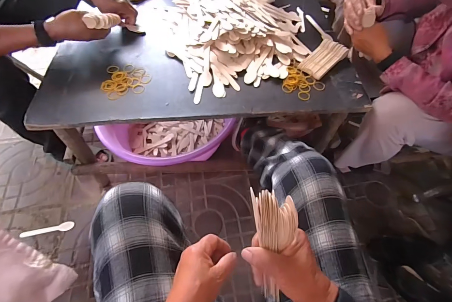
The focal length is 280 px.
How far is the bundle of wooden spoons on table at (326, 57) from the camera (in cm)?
77.4
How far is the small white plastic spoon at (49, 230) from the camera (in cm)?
89.8
